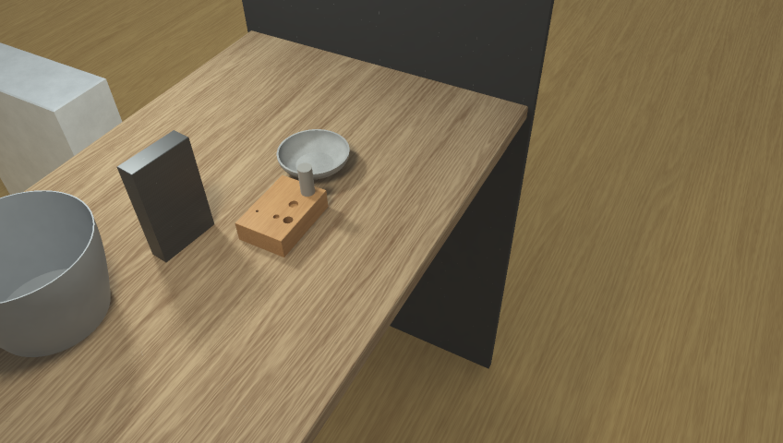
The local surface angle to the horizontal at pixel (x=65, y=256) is 76°.
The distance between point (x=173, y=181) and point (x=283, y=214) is 17.2 cm.
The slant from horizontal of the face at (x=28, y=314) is 84°.
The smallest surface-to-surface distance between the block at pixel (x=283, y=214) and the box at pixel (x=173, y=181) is 5.6 cm.
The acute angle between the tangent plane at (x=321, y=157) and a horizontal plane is 1°.
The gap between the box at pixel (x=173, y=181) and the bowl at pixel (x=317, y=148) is 14.7 cm.
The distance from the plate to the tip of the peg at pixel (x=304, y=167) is 5.1 cm.
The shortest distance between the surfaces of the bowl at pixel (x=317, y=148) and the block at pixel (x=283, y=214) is 1.7 cm.
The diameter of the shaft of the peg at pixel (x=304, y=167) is 2.3 cm.
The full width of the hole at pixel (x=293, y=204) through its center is 1.6 cm.
